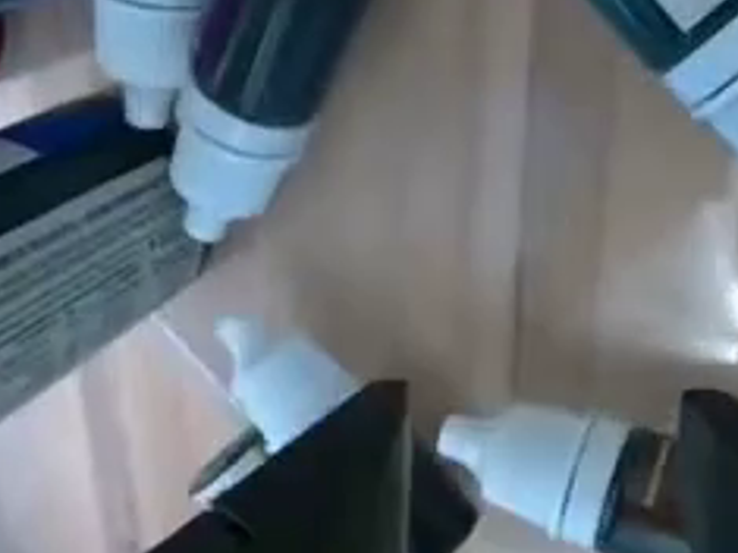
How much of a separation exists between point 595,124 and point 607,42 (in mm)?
11

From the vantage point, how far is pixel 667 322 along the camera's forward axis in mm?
135

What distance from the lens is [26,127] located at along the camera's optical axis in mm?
147

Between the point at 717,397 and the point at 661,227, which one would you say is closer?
the point at 717,397

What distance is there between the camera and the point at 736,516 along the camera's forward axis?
8.7cm

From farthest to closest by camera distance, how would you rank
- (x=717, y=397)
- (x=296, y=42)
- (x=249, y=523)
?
(x=296, y=42)
(x=717, y=397)
(x=249, y=523)

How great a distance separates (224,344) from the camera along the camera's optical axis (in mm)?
172

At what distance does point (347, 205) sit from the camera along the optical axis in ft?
0.495

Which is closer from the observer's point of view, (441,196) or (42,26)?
(441,196)

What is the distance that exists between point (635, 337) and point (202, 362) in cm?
7.7

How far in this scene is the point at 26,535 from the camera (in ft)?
0.736

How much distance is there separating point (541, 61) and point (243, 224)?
0.057 meters

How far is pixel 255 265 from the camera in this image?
16.4cm

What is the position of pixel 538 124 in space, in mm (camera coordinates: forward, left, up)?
(131, -22, 20)

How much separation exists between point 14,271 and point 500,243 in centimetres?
6.3

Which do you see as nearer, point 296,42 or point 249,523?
point 249,523

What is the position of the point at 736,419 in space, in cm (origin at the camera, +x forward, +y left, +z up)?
(9.3, -3.5, -1.4)

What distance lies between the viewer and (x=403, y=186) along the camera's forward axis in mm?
145

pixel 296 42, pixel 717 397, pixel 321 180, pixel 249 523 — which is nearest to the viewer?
pixel 249 523

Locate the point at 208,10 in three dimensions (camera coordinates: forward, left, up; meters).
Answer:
(0.131, 0.020, 0.034)

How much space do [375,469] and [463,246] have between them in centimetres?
6.5

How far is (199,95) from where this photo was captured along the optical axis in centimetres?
13.5
